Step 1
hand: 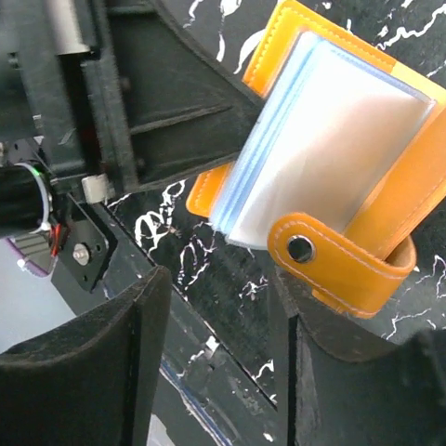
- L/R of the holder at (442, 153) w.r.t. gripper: right
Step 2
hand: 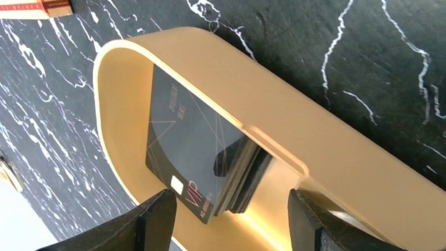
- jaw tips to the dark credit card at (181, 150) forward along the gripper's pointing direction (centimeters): 2.3
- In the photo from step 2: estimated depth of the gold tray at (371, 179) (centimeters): 10.1
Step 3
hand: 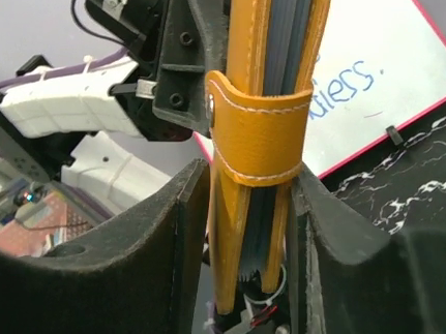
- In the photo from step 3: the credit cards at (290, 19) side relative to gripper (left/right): right
